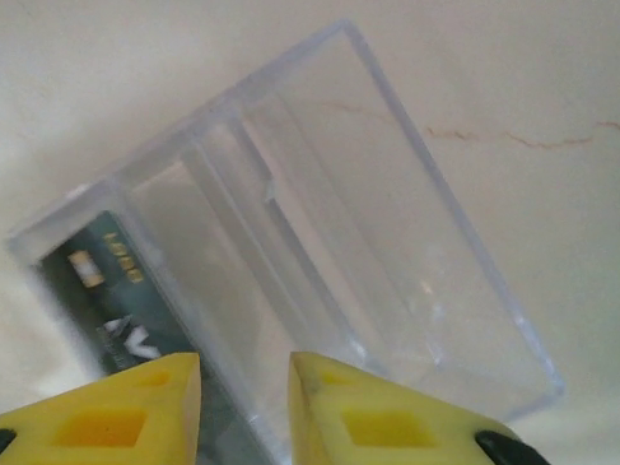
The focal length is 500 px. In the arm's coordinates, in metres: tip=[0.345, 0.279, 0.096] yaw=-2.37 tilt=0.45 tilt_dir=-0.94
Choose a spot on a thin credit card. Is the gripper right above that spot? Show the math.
Thin credit card: pixel (97, 275)
Going straight down, the gripper lands at: (227, 290)
Offset right in the image ≈ -0.038 m
Offset up in the image ≈ 0.011 m
Image right, in the arm's axes = (cos(yaw), sin(yaw)) = (cos(-2.37), sin(-2.37)) = (-0.717, -0.697)
Image up, in the arm's axes = (-sin(yaw), cos(yaw)) = (0.697, -0.717)
Move = offset right × image right + offset up × image up = -0.038 × (-0.717, -0.697) + 0.011 × (0.697, -0.717) = (0.035, 0.019) m
Target = tip + move = (0.345, 0.279) + (0.035, 0.019) = (0.380, 0.298) m
Distance to move = √(0.035² + 0.019²) = 0.040 m
Lined up (within 0.02 m)? 0.040 ≥ 0.02, so no
